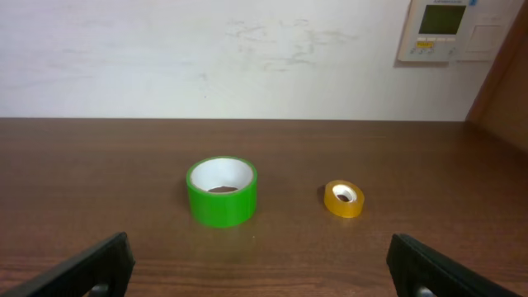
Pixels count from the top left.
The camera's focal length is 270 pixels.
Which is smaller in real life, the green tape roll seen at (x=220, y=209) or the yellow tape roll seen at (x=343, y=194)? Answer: the yellow tape roll
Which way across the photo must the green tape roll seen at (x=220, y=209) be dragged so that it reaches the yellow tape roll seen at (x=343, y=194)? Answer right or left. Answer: right
